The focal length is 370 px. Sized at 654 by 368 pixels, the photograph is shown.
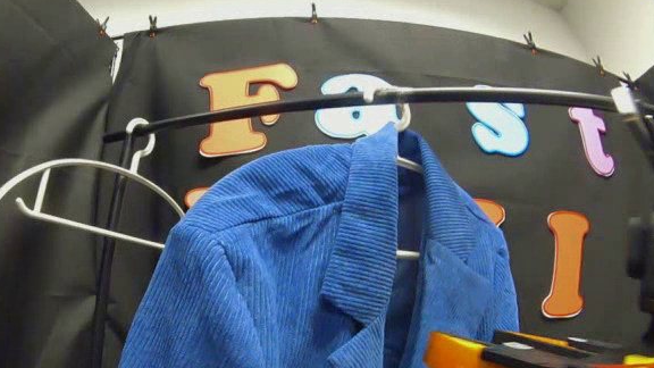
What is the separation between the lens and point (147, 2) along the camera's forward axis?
1.877 m

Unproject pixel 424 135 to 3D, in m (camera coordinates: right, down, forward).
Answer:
(0.245, -0.137, 0.876)

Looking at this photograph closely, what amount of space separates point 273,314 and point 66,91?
38.16 inches

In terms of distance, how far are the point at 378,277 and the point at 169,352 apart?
0.552ft

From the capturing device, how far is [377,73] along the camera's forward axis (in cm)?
97.5

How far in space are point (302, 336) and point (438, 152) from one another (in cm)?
69.4

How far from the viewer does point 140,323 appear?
0.643 feet

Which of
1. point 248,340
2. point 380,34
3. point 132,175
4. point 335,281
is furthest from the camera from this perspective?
point 380,34

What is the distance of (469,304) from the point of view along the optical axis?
314 millimetres

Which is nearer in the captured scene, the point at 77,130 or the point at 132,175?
the point at 132,175

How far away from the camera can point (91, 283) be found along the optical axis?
0.825 meters

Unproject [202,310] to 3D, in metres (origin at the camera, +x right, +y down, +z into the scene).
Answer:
(-0.071, 0.085, 0.192)

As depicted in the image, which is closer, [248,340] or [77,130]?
[248,340]

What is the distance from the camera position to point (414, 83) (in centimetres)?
95.7

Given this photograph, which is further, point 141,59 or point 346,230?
point 141,59

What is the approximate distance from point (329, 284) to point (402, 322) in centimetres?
10.3

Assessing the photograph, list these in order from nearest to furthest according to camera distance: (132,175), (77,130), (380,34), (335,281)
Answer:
(335,281)
(132,175)
(77,130)
(380,34)

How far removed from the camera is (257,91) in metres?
0.961

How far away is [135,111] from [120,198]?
2.211 ft

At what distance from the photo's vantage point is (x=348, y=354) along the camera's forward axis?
0.250m

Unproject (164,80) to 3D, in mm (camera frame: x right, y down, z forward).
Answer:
(-474, -384, 1009)

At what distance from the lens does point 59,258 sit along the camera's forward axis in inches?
27.89

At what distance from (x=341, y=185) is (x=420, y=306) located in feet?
0.443
